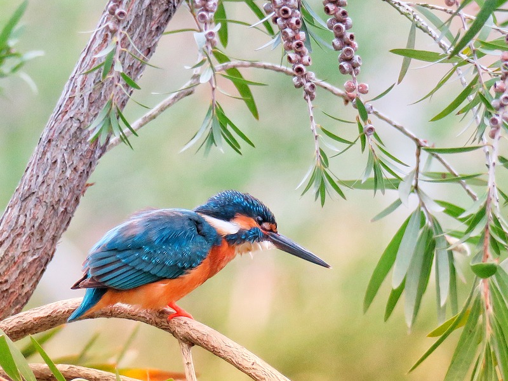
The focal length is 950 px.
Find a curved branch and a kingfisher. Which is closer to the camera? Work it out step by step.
Curved branch: pixel (220, 350), depth ≈ 53.3 cm
Kingfisher: pixel (177, 251), depth ≈ 65.6 cm
Depths: 53.3 < 65.6
Closer: curved branch
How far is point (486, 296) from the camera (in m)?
0.427
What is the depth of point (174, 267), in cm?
65.1
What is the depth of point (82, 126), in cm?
56.7
